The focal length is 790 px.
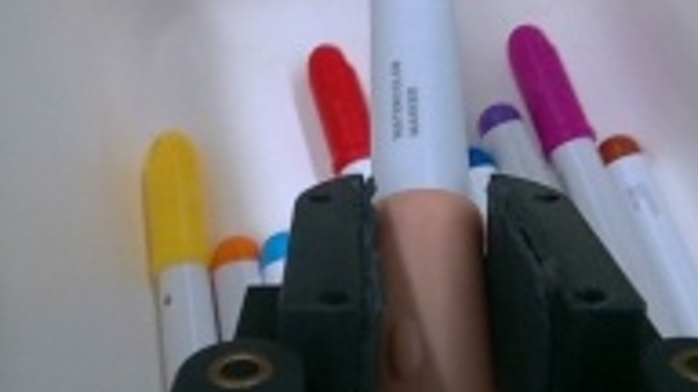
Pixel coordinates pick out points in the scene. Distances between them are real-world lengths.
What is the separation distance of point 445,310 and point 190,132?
0.567 feet

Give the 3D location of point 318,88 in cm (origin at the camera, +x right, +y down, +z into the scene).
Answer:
(-1.0, -3.4, 25.1)

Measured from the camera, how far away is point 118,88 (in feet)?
0.775

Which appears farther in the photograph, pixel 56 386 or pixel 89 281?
pixel 89 281

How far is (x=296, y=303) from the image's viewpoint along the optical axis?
0.251 ft

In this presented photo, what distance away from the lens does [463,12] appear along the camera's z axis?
0.276 metres

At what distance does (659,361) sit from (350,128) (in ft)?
0.577

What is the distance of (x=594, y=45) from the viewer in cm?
26.4

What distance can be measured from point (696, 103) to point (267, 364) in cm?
19.6

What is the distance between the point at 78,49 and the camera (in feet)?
0.676

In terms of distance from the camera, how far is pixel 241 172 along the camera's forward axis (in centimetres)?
25.0

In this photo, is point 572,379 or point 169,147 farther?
point 169,147

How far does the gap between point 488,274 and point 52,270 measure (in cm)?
8.7

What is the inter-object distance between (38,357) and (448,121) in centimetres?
7.6

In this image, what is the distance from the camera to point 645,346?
0.075m

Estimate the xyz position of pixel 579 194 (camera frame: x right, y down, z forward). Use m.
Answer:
(0.069, -0.001, 0.235)

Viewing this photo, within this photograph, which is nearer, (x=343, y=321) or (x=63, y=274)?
(x=343, y=321)

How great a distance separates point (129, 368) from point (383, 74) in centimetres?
10.2

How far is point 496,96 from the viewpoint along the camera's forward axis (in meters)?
0.263

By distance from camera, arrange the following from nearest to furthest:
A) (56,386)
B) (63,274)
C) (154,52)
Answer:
(56,386) → (63,274) → (154,52)

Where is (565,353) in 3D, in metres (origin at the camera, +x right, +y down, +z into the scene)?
(0.021, 0.015, 0.075)

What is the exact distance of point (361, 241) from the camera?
0.089 metres

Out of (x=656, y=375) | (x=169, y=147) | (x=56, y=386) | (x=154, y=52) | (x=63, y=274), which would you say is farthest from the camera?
(x=154, y=52)
